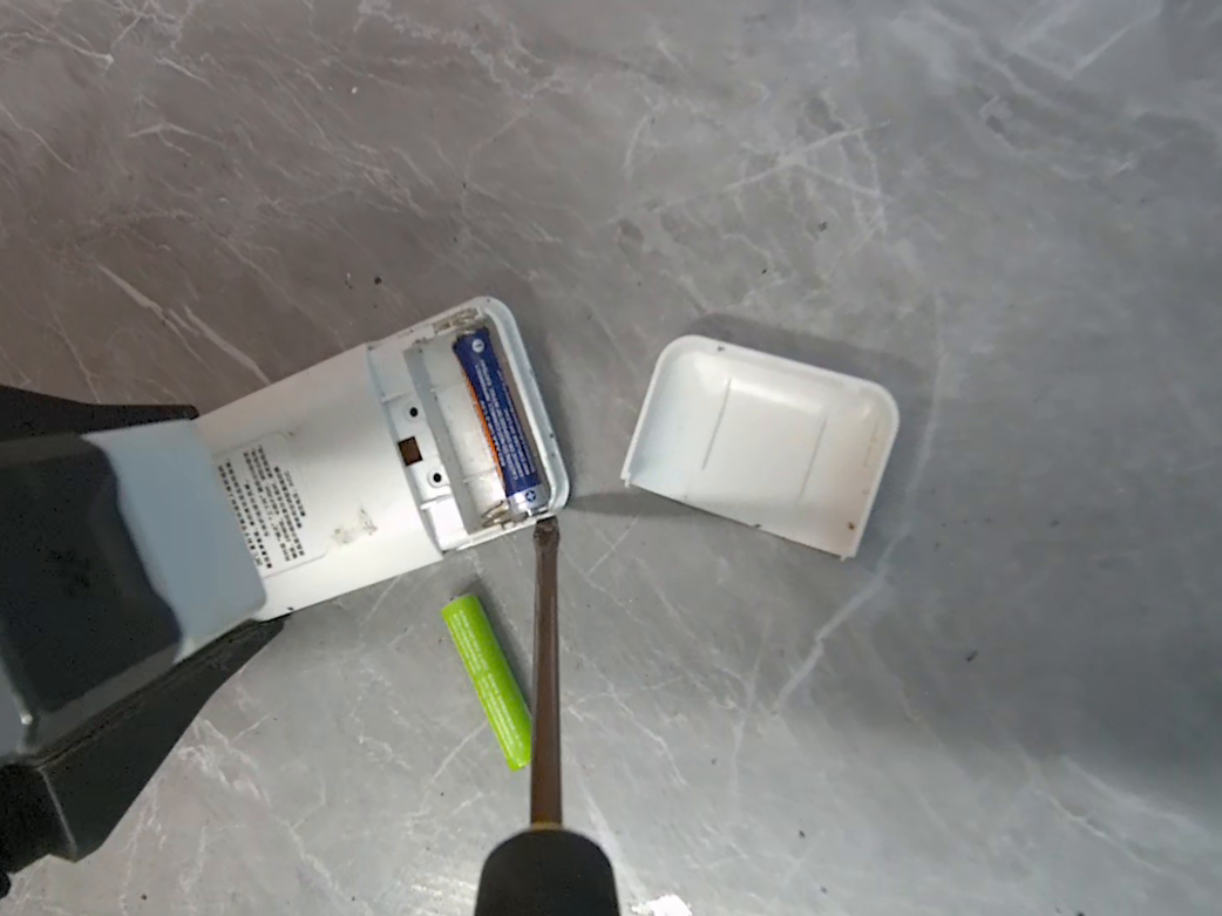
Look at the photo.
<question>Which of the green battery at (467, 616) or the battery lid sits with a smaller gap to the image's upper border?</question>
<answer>the battery lid</answer>
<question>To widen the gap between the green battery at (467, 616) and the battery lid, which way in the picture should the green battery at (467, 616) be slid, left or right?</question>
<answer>left</answer>
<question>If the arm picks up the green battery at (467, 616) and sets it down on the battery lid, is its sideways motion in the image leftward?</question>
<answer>no</answer>
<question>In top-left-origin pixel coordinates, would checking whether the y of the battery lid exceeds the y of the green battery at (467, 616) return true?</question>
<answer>no</answer>
